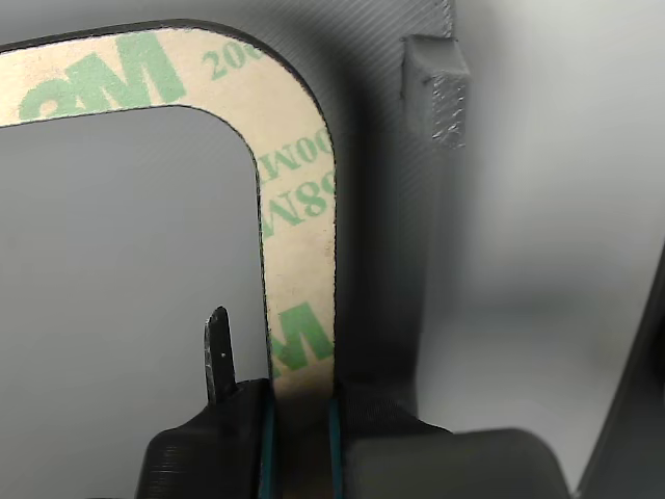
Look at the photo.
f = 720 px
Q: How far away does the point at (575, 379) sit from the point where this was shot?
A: ~22.5 cm
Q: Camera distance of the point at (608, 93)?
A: ~17.2 cm
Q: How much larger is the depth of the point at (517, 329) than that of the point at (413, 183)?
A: ~7.9 cm
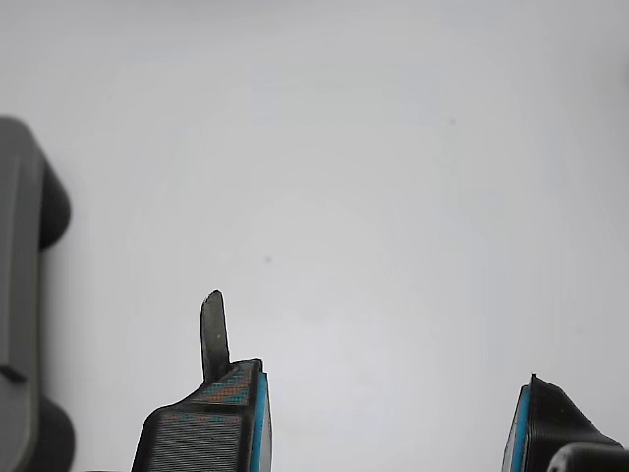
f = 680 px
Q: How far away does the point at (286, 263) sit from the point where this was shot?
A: ~30.8 cm
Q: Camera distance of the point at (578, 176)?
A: ~32.9 cm
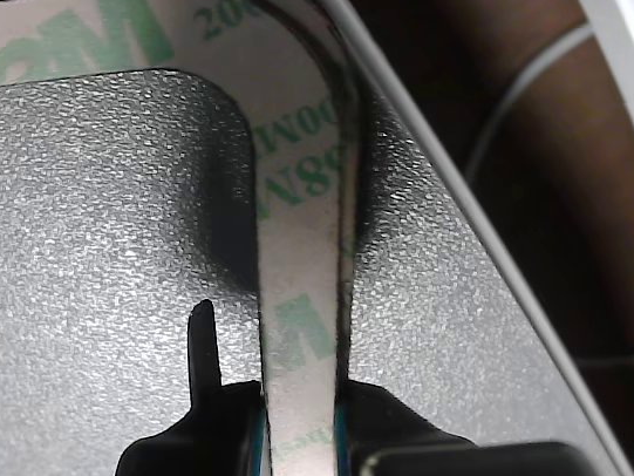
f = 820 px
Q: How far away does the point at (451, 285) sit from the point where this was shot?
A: ~14.5 cm
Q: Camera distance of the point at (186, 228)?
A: ~13.2 cm
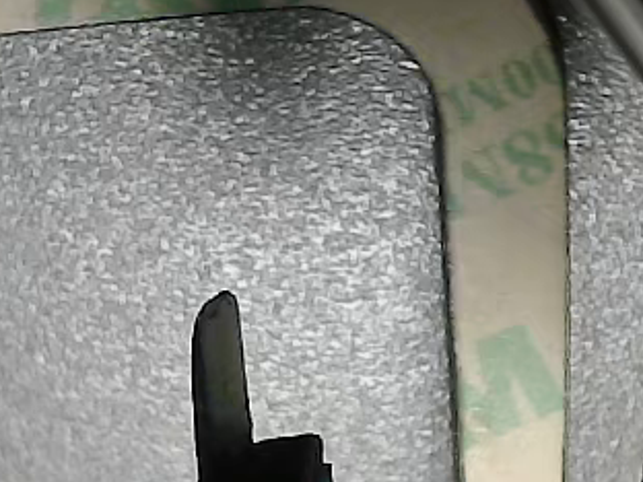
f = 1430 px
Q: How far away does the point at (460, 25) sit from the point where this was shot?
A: ~11.6 cm
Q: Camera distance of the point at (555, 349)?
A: ~13.4 cm
